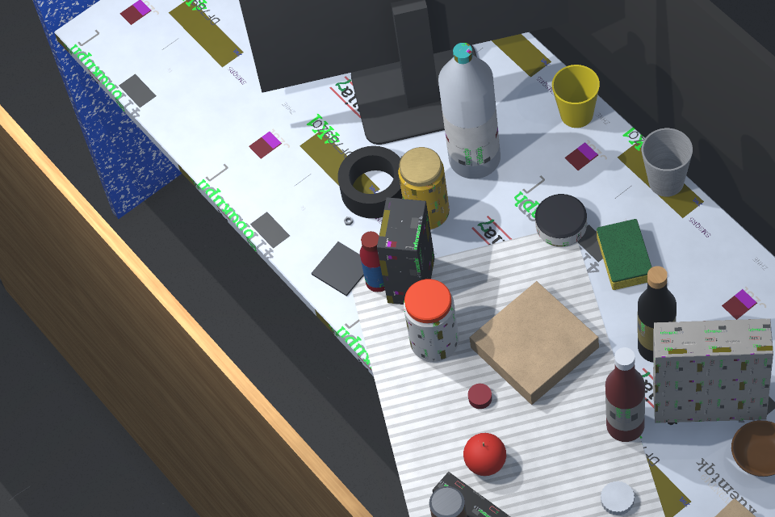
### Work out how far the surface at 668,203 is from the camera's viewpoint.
3.85 m

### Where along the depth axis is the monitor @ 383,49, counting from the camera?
3.86 m

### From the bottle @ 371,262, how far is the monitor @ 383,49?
0.38 m

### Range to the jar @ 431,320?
3.62 m

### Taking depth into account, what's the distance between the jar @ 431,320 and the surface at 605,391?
0.30 m

